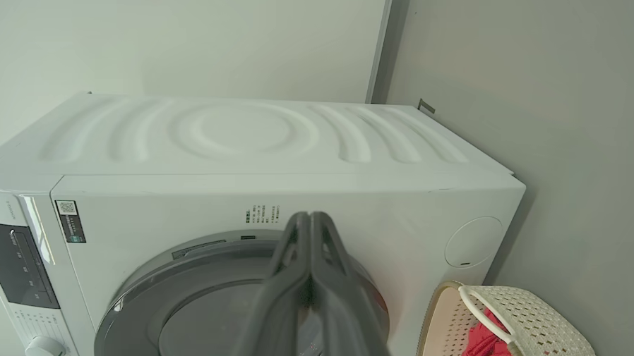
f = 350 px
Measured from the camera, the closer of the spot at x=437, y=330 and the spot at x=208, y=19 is the spot at x=437, y=330.
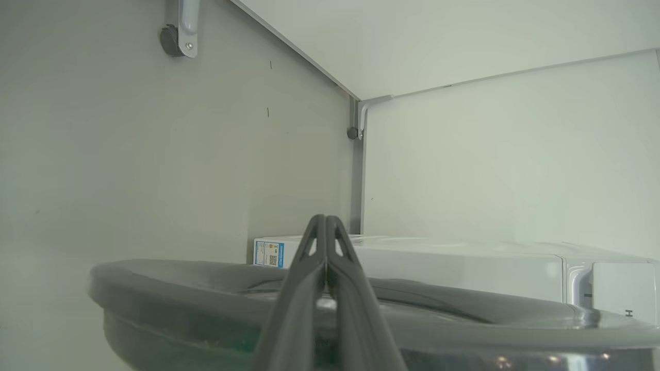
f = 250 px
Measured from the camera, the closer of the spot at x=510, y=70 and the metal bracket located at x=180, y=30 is the metal bracket located at x=180, y=30.
